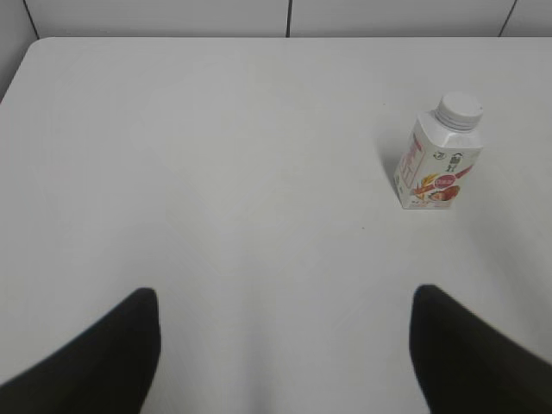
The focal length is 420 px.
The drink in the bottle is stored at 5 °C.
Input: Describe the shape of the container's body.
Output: It is a boxy, upright shape with flat sides and sloping shoulders.
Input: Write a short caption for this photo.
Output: Small drink bottle on a white surface
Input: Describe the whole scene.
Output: A small white bottle with a colourful printed label stands toward the upper right of a plain, glossy white surface. Two dark, blurry gripper fingers reach in from the bottom corners. The rest of the surface is empty, with pale panels separated by dark seams along the top.
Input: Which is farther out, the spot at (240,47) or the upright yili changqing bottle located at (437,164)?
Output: The spot at (240,47), I'd say.
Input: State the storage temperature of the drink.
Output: 5 °C
